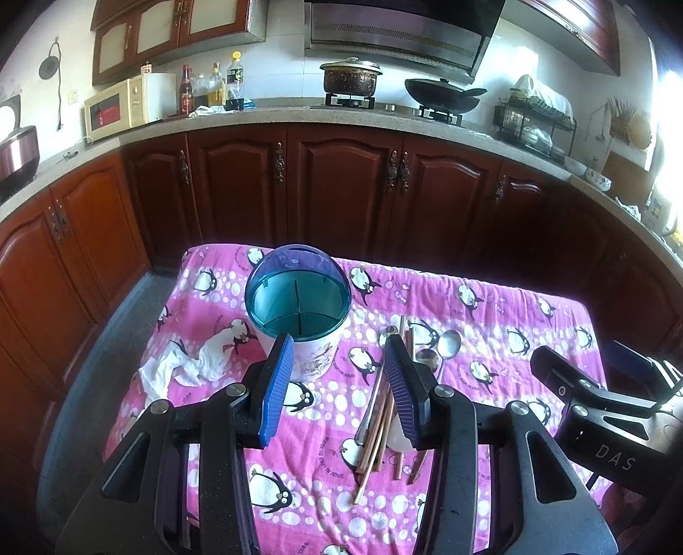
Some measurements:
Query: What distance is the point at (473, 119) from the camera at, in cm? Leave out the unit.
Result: 113.4
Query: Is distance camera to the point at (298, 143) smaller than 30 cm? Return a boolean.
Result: False
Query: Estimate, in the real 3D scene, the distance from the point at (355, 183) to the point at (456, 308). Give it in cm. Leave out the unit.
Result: 63.8
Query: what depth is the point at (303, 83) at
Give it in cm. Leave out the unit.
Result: 109.2
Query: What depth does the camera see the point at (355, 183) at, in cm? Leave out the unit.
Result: 90.4
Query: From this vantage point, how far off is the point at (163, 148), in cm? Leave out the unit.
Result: 79.2
